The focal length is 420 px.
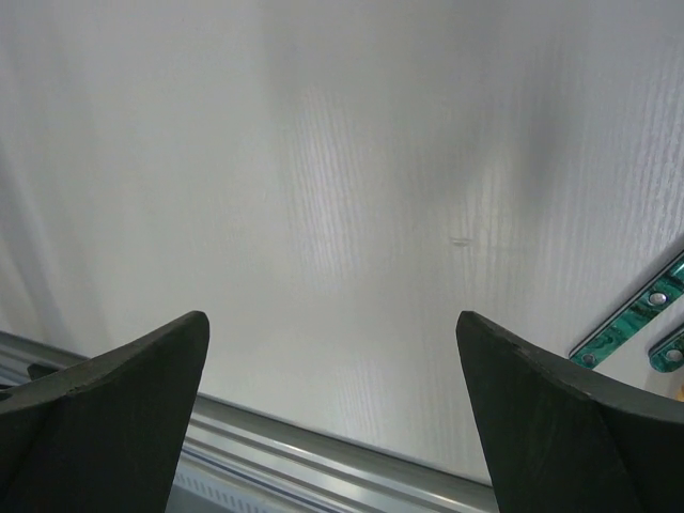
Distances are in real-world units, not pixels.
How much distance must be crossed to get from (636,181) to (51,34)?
39.8 cm

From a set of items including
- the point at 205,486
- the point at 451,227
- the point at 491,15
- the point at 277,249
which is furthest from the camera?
the point at 205,486

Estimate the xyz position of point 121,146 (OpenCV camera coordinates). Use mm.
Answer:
(-173, -89, 325)

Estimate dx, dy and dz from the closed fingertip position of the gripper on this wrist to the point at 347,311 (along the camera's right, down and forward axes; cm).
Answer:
(0.8, 1.5, 13.7)

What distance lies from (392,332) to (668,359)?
14.5cm

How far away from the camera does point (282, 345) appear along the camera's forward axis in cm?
32.8

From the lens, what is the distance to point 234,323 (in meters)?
0.344

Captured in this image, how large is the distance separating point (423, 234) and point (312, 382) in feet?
0.517

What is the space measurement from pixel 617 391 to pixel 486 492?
259 mm

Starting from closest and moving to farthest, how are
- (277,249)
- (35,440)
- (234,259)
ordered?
(35,440)
(277,249)
(234,259)

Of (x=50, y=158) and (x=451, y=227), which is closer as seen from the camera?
(x=451, y=227)

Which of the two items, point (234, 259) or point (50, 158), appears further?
point (50, 158)

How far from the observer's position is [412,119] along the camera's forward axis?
0.218 metres

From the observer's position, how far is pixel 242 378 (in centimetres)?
36.8

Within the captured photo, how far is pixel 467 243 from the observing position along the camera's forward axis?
0.749ft

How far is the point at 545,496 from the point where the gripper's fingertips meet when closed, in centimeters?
8.3

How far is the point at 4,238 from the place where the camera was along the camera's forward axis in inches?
18.70

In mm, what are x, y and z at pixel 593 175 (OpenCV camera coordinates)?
(116, -39, 191)

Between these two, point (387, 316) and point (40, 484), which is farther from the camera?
point (387, 316)

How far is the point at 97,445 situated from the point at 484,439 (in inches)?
3.95

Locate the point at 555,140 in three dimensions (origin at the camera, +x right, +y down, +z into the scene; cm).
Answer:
(9.8, -5.5, 19.2)

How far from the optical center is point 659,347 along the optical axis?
20.3 cm

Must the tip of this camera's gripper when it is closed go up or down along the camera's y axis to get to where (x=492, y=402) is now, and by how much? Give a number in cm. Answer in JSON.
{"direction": "down", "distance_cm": 2.0}

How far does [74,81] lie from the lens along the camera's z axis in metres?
0.322

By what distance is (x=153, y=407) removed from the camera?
0.343ft

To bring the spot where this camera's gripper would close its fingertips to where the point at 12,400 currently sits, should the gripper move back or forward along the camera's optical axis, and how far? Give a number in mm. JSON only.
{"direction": "back", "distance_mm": 78}

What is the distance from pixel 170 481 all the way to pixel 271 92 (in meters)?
0.209
